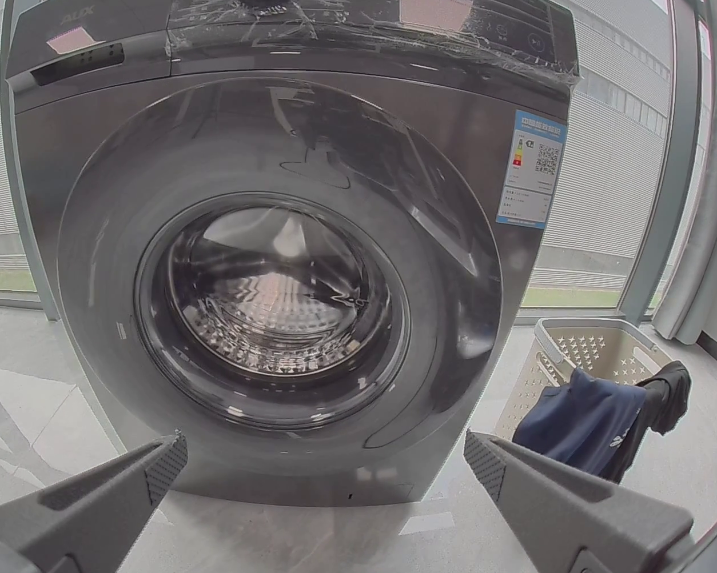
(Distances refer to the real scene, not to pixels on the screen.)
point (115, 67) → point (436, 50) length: 27 centimeters
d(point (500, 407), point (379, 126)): 91 centimeters
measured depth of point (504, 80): 22 centimeters
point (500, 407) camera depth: 85 centimeters
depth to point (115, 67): 17 centimeters
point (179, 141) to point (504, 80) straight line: 28 centimeters
